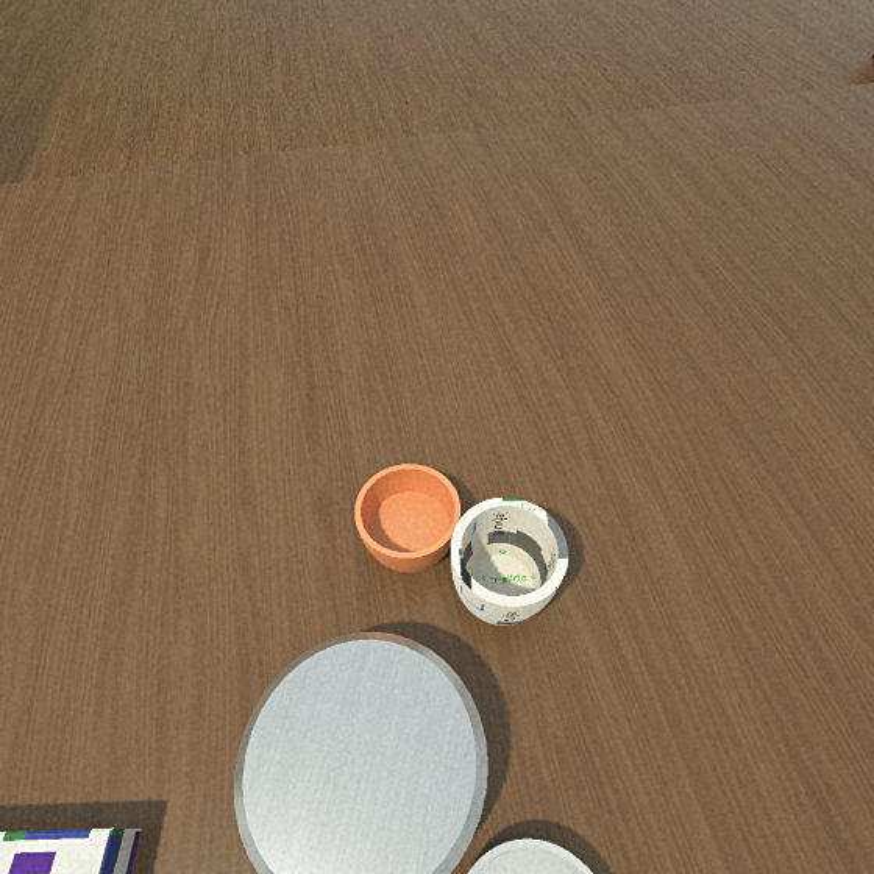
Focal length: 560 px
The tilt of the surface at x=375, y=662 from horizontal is 0 deg.
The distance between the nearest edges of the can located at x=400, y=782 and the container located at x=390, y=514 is 3.3cm.
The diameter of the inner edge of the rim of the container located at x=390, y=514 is 4.2cm.
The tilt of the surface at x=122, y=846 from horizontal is 90 deg.
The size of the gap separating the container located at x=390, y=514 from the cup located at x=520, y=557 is 0.5cm.
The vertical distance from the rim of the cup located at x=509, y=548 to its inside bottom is 3.8cm.
